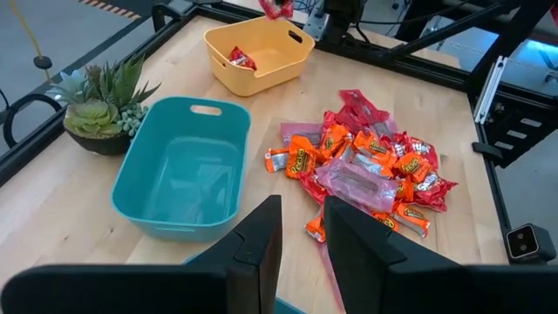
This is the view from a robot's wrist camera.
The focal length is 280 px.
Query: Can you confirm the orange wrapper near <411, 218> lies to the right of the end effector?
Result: Yes.
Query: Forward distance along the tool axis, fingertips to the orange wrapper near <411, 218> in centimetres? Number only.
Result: 27.2
